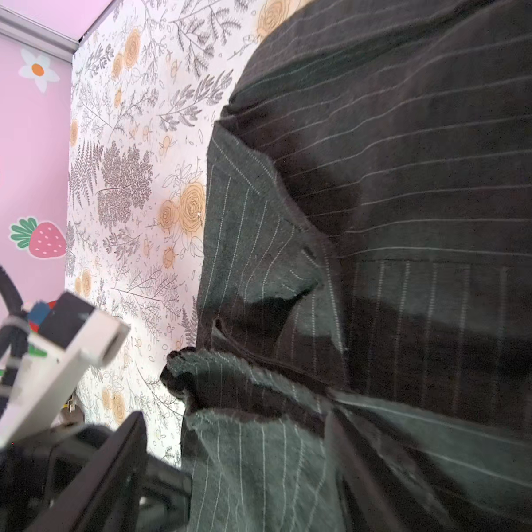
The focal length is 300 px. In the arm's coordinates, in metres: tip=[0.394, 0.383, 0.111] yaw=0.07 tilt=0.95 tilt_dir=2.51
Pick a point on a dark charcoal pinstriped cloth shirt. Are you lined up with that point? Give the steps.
Dark charcoal pinstriped cloth shirt: pixel (416, 338)
Spot straight below the gripper: (330, 384)
Offset right in the image ≈ 0.033 m
Offset up in the image ≈ 0.022 m
Image right, in the arm's axes = (cos(yaw), sin(yaw)) = (cos(0.07), sin(0.07)) = (0.998, 0.070)
Image up, in the arm's axes = (-sin(yaw), cos(yaw)) = (-0.070, 0.998)
Move = offset right × image right + offset up × image up = 0.033 × (0.998, 0.070) + 0.022 × (-0.070, 0.998) = (0.031, 0.024) m
Goal = tip + move = (0.394, 0.383) + (0.031, 0.024) = (0.425, 0.407) m
Distance to move = √(0.031² + 0.024²) = 0.039 m
Lined up (within 0.02 m)? 0.039 ≥ 0.02, so no
